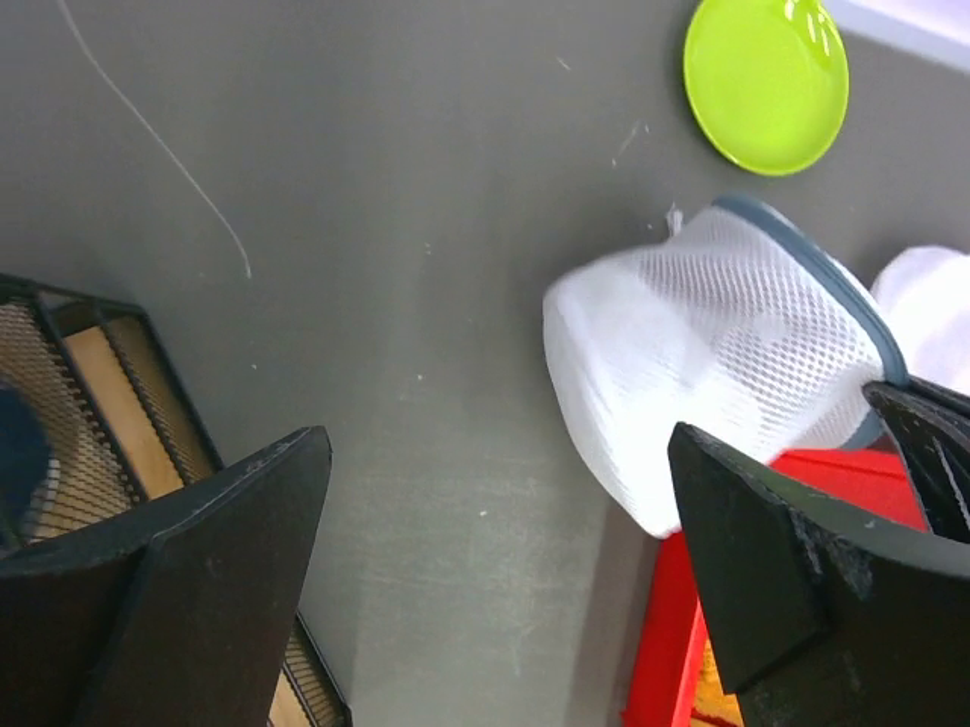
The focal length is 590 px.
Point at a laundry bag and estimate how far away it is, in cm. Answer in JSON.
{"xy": [729, 329], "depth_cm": 28.2}
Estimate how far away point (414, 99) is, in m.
0.393
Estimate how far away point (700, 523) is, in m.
0.126
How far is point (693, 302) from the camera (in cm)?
29.3
